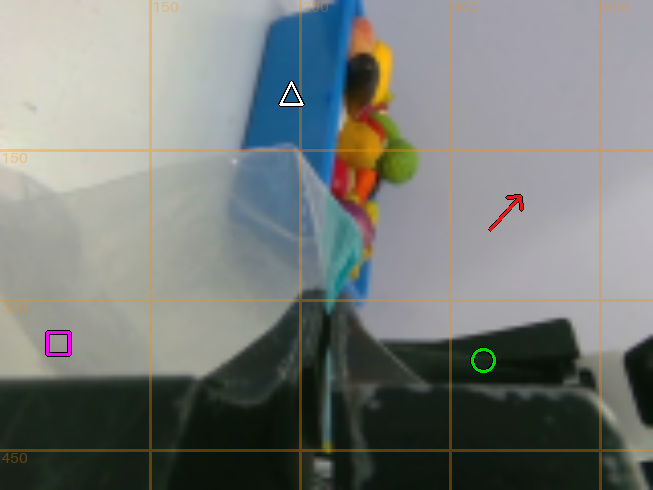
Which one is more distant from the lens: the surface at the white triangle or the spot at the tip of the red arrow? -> the spot at the tip of the red arrow
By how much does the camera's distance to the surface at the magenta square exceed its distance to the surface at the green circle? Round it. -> about 2 inches
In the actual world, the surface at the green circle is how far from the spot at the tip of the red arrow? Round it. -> about 25 inches
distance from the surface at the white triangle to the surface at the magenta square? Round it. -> about 15 inches
